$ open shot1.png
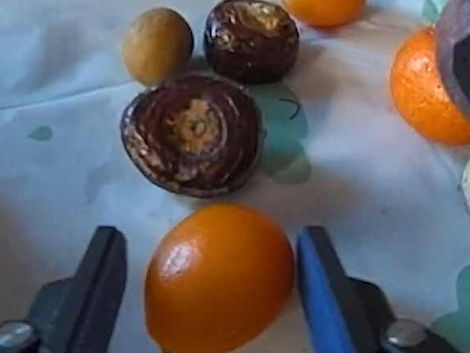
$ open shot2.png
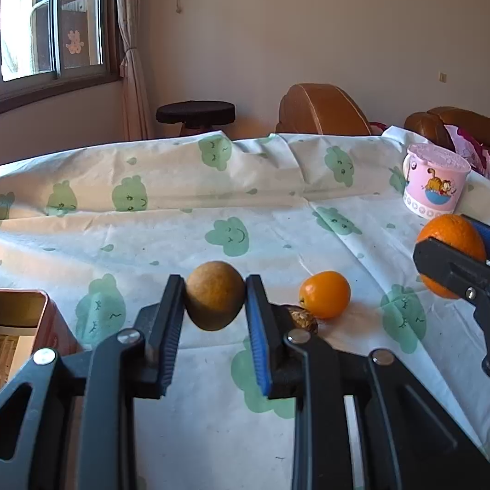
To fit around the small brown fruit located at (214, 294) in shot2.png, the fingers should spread 2.4 cm.
